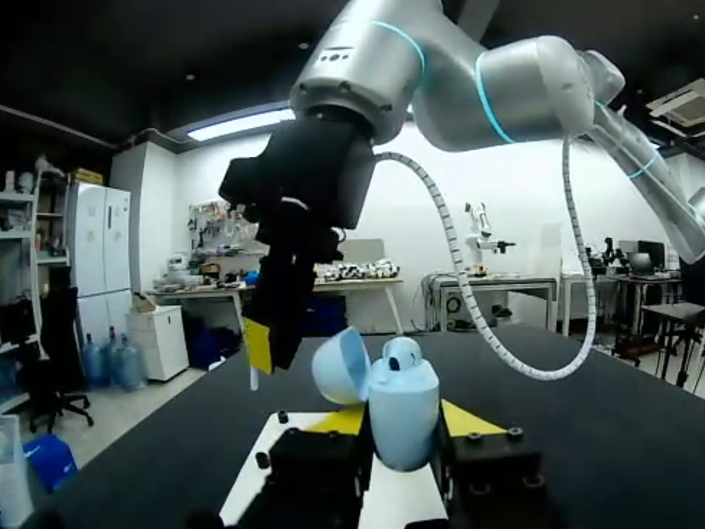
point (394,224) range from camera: 3.1 meters
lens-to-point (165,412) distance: 0.3 meters
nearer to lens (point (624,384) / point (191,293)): point (624,384)
